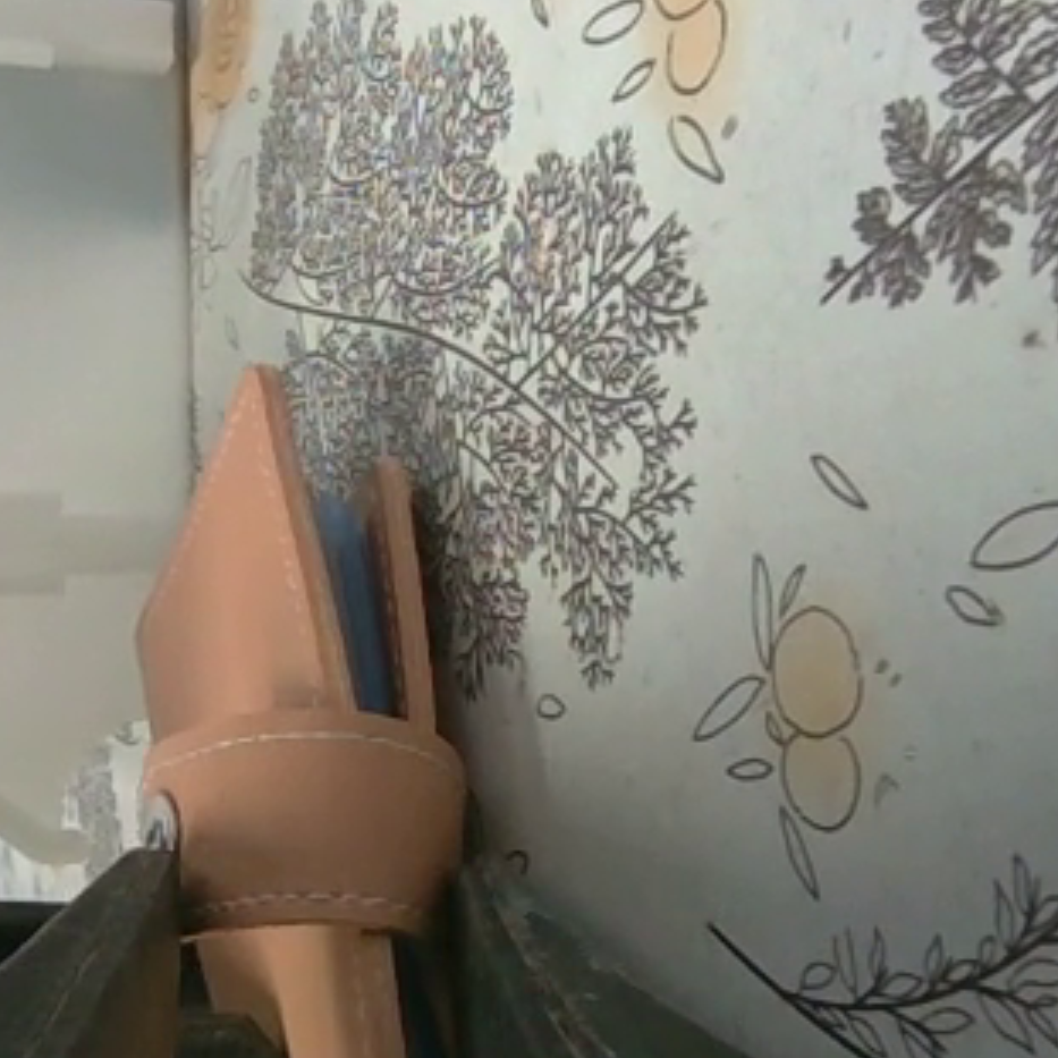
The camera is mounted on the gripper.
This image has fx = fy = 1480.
> Give the depth of the strap at pixel <321, 794> relative to the camera. (Unit: millimeters)
142 millimetres.
> Tell me the width of the strap at pixel <321, 794> in the real world. (Unit: millimeters)
Close to 28 millimetres.
